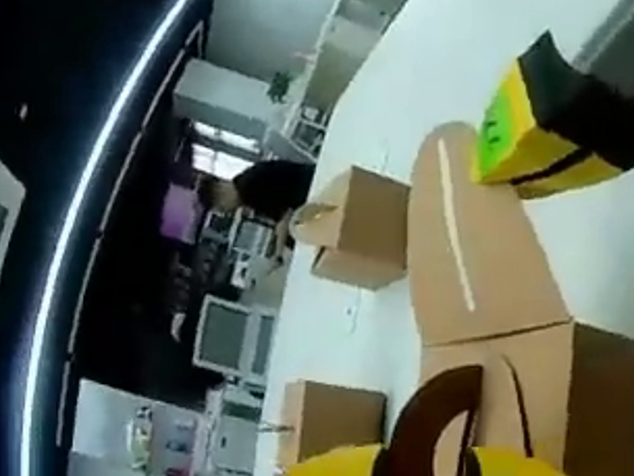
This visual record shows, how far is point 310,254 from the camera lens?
97.9cm

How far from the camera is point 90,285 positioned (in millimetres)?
4742

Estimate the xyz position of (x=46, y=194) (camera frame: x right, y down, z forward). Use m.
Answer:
(-2.197, -0.353, 3.031)

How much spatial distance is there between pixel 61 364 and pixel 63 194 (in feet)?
6.687

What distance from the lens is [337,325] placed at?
2.092ft

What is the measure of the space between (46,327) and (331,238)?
14.222 feet

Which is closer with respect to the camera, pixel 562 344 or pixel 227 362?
pixel 562 344

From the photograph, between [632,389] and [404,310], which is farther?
[404,310]

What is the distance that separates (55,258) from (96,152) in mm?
1022

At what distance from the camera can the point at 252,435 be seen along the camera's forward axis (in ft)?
9.709

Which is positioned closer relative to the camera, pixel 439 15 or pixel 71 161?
pixel 439 15

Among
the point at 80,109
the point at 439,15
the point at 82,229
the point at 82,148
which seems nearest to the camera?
the point at 439,15

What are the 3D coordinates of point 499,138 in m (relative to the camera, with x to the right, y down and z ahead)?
(0.058, -0.033, 0.131)

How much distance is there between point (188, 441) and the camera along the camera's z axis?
3.516 m

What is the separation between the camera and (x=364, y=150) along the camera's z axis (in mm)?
784

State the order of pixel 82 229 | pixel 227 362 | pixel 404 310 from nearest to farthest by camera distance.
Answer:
pixel 404 310 → pixel 227 362 → pixel 82 229

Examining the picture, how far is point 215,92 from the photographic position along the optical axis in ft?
20.172

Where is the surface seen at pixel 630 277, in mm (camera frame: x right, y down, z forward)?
(153, 19, 176)

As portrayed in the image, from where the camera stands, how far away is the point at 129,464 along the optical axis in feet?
11.165

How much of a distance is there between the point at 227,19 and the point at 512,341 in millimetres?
6540

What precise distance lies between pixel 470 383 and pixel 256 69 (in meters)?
6.893

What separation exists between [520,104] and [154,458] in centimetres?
415.1

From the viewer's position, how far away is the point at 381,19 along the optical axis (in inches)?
168.83
